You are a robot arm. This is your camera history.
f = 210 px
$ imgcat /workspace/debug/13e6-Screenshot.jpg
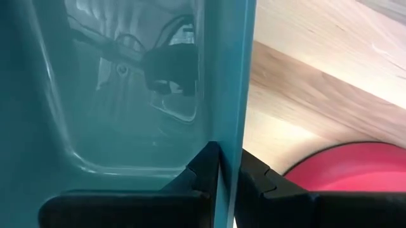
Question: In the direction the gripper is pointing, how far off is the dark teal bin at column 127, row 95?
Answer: Roughly 1.8 inches

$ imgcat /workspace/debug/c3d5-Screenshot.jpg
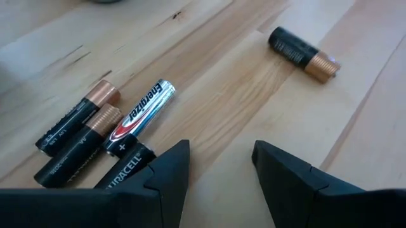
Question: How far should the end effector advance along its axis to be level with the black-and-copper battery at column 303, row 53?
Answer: Roughly 1.5 inches

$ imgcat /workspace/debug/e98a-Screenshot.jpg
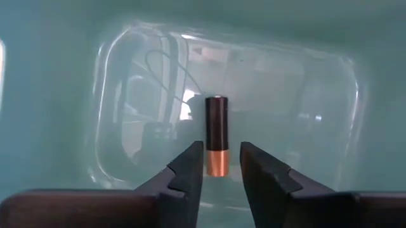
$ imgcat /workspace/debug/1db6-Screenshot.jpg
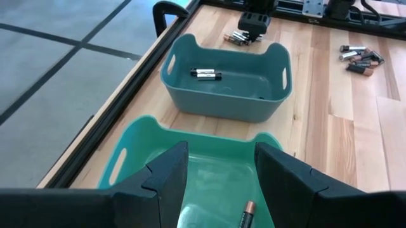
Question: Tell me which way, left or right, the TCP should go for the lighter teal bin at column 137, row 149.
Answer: Left

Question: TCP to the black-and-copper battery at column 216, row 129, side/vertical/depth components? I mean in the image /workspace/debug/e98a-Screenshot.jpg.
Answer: Left 0.1 inches, then up 0.3 inches, then forward 0.5 inches

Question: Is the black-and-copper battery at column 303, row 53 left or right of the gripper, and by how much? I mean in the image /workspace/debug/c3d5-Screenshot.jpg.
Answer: Right 2.1 inches

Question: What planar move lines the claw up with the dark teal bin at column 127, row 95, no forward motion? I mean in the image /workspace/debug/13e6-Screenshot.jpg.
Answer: Left 2.6 inches, then up 0.8 inches

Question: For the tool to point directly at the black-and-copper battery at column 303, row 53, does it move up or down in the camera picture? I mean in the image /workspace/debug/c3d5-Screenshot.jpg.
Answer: Up

